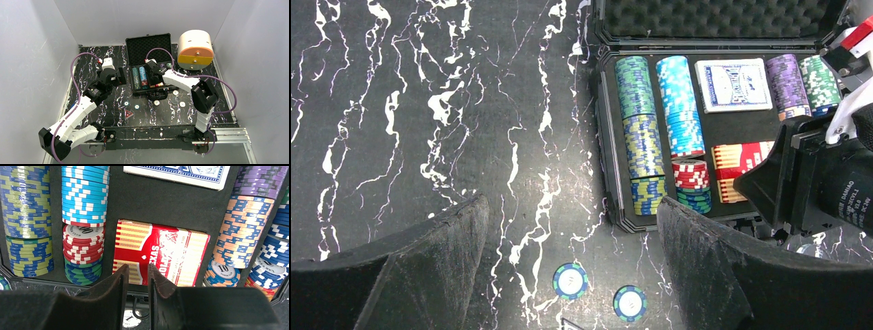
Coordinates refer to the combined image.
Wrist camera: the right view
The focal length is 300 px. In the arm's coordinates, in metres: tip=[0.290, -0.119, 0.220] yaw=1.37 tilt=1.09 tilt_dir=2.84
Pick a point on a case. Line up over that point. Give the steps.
Case: pixel (703, 17)
Spot straight below the gripper: (540, 218)
Error right in the picture: about 0.190 m
Error up in the picture: about 0.246 m
Picture right, in the arm's axes = (cos(yaw), sin(yaw)) = (cos(1.37), sin(1.37)) = (0.199, 0.980)
Picture up, in the arm's axes = (-sin(yaw), cos(yaw)) = (-0.980, 0.199)
Move = error right * picture right + error up * picture up = 0.190 * (0.199, 0.980) + 0.246 * (-0.980, 0.199) = (-0.203, 0.235) m
Target = tip + move = (0.290, -0.119) + (-0.203, 0.235) = (0.087, 0.116) m
Length of the move = sqrt((-0.203)^2 + 0.235^2) = 0.311 m
Lined up already (within 0.02 m)? 0.311 >= 0.02, so no
